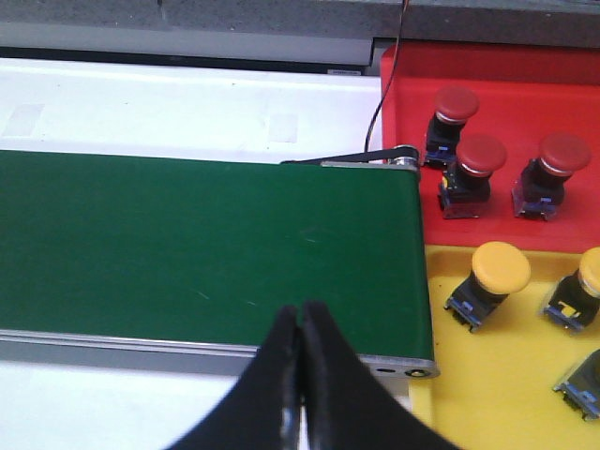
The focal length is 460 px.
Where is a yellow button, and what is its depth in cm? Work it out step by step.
Location: (501, 267)
Edges: (488, 242), (513, 292)
Size in the image = sqrt((513 - 488)^2 + (292 - 242)^2) = 56 px
True size ≈ 3.7 cm
Distance from the camera = focal length * true size / size in the image = 460 * 3.7 / 56 = 30.4 cm
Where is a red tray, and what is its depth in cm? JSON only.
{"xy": [536, 93], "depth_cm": 50.6}
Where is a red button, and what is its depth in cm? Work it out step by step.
Location: (457, 102)
Edges: (435, 103), (478, 103)
Size in the image = 478 - 435 = 43 px
True size ≈ 3.6 cm
Distance from the camera = focal length * true size / size in the image = 460 * 3.6 / 43 = 38.5 cm
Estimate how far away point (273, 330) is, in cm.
9.7
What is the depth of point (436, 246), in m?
0.371
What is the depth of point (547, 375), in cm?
34.1
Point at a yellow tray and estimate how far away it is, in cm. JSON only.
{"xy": [492, 398], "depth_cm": 33.4}
